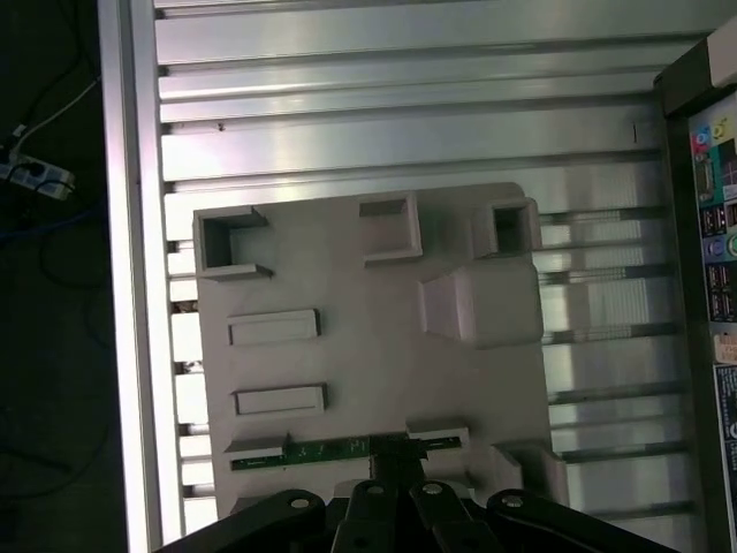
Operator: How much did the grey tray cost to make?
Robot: I can't tell its cost from a photo.
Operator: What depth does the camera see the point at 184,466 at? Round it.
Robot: 12 in
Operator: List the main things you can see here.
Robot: A black gripper, a green circuit board, a grey tray with raised holders, a ridged metal surface, a white power strip with cables, and part of a colourful item at the right edge.
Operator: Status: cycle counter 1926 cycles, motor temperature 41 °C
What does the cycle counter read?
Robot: 1926 cycles
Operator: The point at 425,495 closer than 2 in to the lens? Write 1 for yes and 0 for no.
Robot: 0
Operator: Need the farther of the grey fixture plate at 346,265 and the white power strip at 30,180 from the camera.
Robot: The white power strip
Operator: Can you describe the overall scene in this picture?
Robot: A dark gripper reaches in from the bottom edge over a grey tray with raised holders, which rests on a ridged silver metal surface. A long green circuit board is at the gripper's tips. The left side is a dark area with cables, and part of a colourful printed panel or box shows at the right edge.
